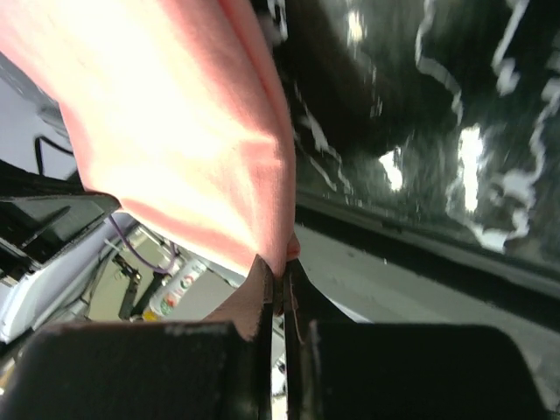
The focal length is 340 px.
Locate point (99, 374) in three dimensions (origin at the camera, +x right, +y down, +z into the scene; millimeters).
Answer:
(-17, 15, 31)

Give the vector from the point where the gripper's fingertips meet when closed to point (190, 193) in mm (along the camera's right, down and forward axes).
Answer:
(-46, -30, 27)

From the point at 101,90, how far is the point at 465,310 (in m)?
0.210

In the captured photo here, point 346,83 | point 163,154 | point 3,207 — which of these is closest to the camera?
point 346,83

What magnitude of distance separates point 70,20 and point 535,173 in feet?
0.575

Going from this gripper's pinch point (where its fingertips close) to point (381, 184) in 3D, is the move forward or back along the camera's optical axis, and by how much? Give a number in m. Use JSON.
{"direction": "back", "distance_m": 0.023}

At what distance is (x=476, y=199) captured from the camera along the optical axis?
3.99 inches

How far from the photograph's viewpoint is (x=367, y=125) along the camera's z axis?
106 millimetres

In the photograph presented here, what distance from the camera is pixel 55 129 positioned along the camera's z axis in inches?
25.55

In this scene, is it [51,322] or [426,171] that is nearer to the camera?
[426,171]

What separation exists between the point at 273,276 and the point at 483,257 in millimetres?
85

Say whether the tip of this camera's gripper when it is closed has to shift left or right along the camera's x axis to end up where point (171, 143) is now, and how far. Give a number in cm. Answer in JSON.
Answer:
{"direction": "left", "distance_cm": 5.1}

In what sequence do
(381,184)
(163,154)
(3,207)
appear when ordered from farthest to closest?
(3,207) > (163,154) > (381,184)

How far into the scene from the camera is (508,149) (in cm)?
8.1

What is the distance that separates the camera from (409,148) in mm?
102

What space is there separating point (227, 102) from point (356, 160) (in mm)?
50

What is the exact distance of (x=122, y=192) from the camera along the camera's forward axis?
248mm

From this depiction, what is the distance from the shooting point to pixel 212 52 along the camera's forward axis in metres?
0.097

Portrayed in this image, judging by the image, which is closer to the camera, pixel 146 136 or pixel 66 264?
pixel 146 136

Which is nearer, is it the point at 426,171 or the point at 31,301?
the point at 426,171

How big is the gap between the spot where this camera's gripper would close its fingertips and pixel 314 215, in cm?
5.7

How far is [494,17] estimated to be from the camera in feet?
0.202

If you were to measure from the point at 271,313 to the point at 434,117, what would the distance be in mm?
64

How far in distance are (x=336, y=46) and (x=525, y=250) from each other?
84 mm

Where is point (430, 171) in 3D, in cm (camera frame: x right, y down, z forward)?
(4.5, -1.3, 10.4)

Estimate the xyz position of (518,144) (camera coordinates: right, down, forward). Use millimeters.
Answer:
(54, -16, 78)

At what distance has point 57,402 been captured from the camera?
30 millimetres
